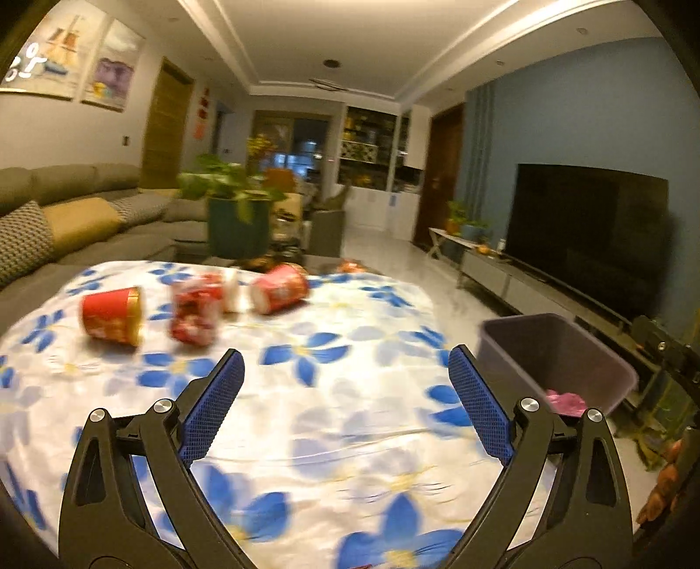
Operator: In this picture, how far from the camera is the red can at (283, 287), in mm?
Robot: around 396 millimetres
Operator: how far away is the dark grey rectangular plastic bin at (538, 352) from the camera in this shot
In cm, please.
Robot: around 38.7 centimetres
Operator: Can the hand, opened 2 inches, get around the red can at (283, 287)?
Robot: nope
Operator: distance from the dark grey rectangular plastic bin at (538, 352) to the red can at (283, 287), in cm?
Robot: around 46.5 centimetres
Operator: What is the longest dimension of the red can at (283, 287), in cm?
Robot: around 9.7 centimetres
